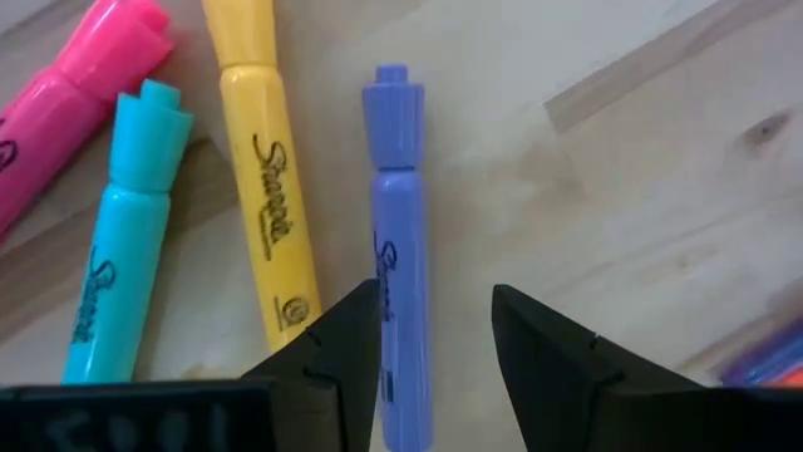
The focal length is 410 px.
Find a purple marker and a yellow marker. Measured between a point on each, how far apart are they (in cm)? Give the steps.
Purple marker: pixel (392, 96), depth ≈ 11.1 cm
Yellow marker: pixel (291, 312), depth ≈ 11.7 cm
Gap across the image ≈ 6.7 cm
Depth gap = 11.7 - 11.1 = 0.6 cm
Distance = sqrt(gap across the image^2 + depth gap^2) = sqrt(6.7^2 + 0.6^2) = 6.7 cm
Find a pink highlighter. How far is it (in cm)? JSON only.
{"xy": [118, 44], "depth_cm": 10.1}
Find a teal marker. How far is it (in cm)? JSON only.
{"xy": [152, 126], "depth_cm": 10.5}
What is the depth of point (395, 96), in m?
0.111
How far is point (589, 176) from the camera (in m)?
0.135
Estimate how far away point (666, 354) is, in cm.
15.2
